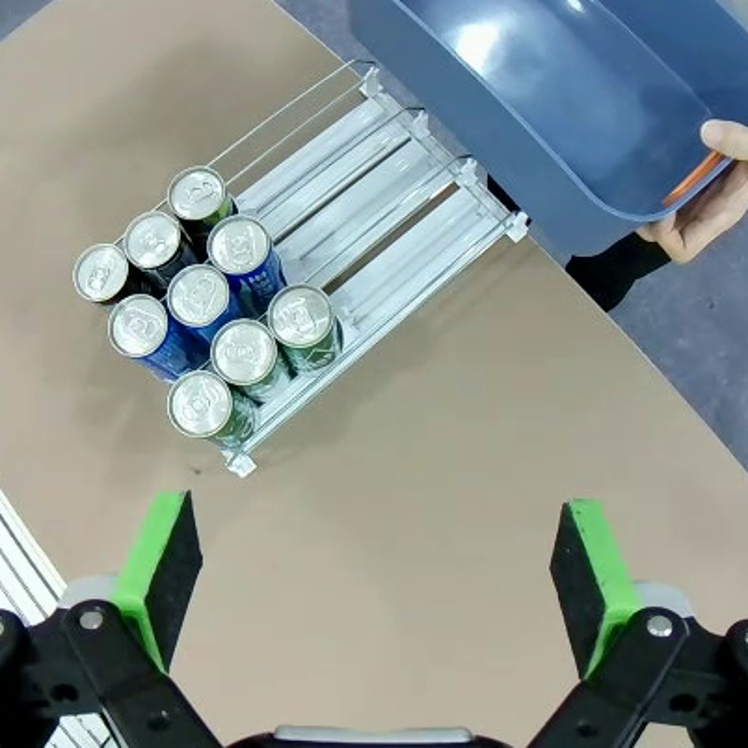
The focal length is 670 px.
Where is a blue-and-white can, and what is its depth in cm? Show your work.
Pixel: (244, 253)
Edges: (228, 279), (271, 243)
Size in pixels = √((271 - 228)² + (279 - 243)²) = 56 px
Actual size ≈ 4.5 cm
Distance from the camera = focal length × actual size / size in pixels = 670 × 4.5 / 56 = 53.8 cm
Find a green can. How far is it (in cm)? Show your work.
Pixel: (302, 319)
Edges: (277, 341), (333, 313)
Size in pixels = √((333 - 277)² + (341 - 313)²) = 63 px
Actual size ≈ 4.9 cm
Distance from the camera = focal length × actual size / size in pixels = 670 × 4.9 / 63 = 52.1 cm
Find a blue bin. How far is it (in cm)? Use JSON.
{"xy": [572, 53], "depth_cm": 48.2}
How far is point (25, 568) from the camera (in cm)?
72.6
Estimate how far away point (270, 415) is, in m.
0.623
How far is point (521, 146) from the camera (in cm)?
38.6
